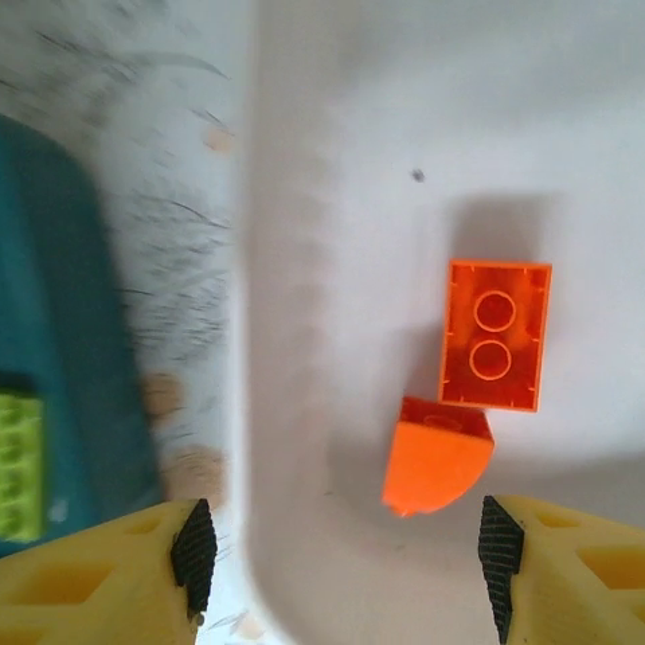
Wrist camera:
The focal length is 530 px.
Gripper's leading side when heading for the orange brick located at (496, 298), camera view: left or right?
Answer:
Right
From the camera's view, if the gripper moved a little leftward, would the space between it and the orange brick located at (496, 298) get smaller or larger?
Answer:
Larger
